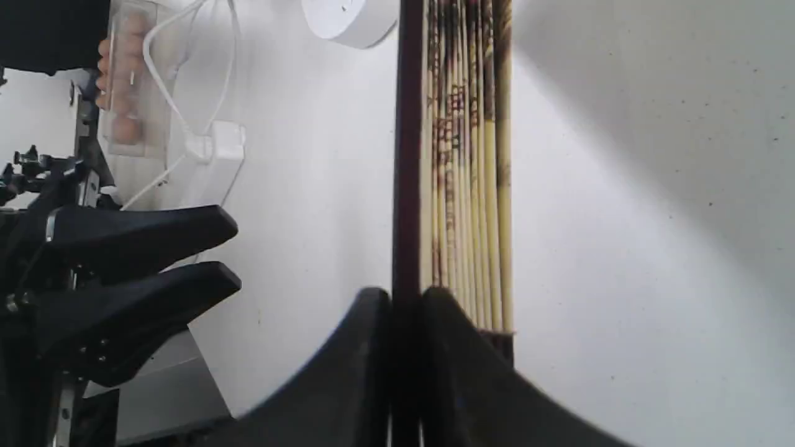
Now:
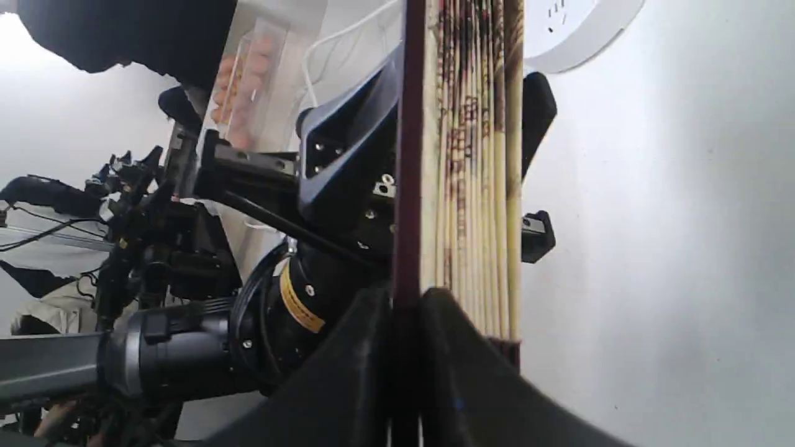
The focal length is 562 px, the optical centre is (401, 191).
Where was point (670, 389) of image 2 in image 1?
hidden
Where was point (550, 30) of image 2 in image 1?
[343, 9]
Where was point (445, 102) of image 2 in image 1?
moved
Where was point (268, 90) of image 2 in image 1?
[146, 71]
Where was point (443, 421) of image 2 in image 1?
on the gripper
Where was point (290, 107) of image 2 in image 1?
[167, 89]
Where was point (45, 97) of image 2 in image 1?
out of view
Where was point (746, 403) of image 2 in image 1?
hidden
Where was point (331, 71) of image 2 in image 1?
[194, 50]
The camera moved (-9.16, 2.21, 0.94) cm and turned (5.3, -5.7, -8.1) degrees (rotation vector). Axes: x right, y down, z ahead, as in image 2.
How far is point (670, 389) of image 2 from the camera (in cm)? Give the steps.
In image 1: hidden, so can't triangulate
Depth ≈ 29.7 cm
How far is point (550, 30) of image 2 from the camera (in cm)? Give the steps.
In image 1: (343, 9)
Lens distortion: small
Corrected for the turn = (343, 9) rotated by (-5.3, 5.7, 8.1) degrees = (422, 63)
Disparity in x = 422 - 550 = -128 px
Pixels from centre = 422 - 401 = 21 px
Depth = (focal length * move right - pixels from centre * move ahead) / disparity = (562 * (-9.16) - 21 * 0.94) / (-128) = (-5147.92 - 19.74) / (-128) = -5167.66 / (-128) = 40.4 cm
